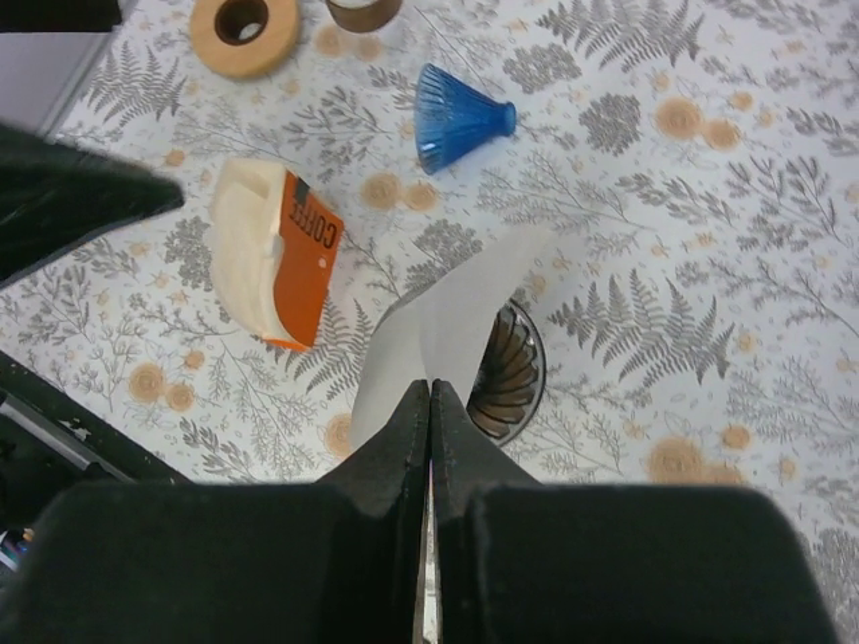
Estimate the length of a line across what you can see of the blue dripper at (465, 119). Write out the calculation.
Physical size ≈ 9.5 cm
Edges: (415, 119), (516, 119)
Size in the image = 516 - 415 = 101 px
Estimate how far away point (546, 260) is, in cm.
48.6
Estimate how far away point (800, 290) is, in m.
0.449
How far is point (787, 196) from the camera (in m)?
0.462
